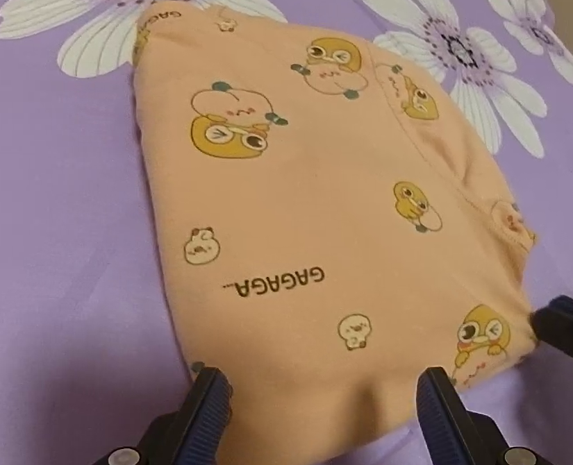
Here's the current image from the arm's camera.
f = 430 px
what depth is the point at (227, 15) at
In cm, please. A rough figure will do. Depth: 23 cm.
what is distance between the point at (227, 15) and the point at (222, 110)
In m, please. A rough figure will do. ~0.08 m
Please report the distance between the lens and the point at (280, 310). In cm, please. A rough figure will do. 15 cm.
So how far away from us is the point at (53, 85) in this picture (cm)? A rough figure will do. It's 21 cm away.
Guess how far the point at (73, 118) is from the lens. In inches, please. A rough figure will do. The camera is 8 in from the point at (73, 118).
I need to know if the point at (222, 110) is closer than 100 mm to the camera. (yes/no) no
